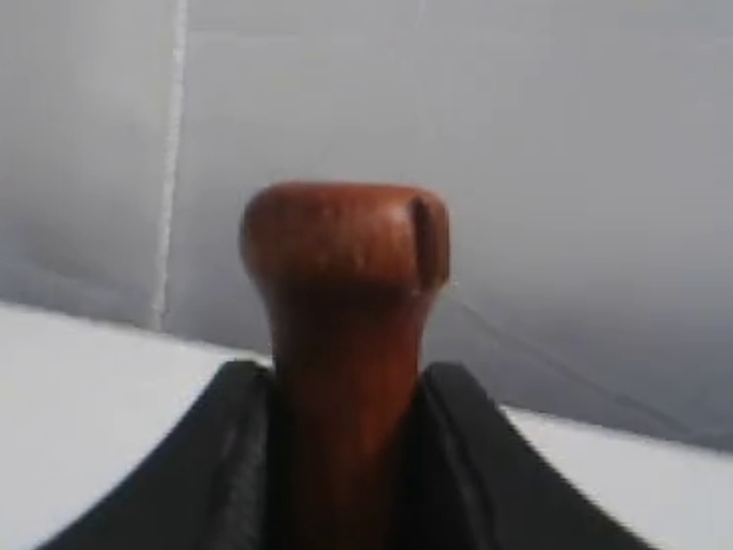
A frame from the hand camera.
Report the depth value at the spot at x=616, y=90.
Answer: 46.8 centimetres
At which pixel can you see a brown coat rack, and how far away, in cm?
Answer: brown coat rack not visible
